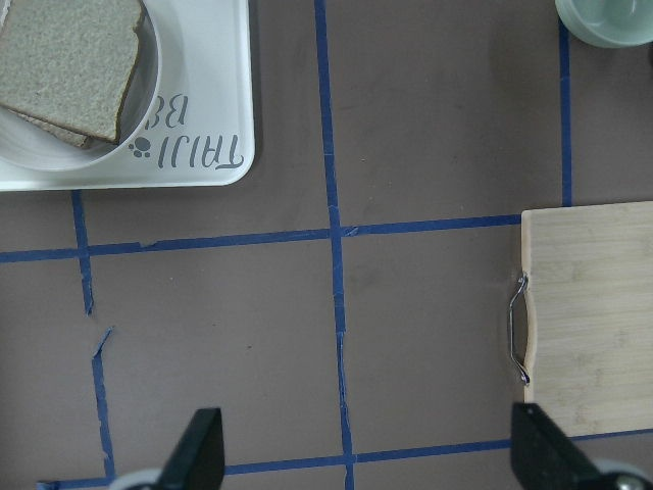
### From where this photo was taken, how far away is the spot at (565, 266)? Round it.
0.47 m.

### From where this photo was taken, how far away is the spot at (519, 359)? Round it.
0.49 m.

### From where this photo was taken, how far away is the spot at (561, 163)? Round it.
0.47 m.

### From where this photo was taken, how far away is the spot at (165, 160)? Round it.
0.45 m.

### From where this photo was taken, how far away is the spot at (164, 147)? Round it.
0.45 m.

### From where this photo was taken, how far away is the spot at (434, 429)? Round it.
0.50 m.

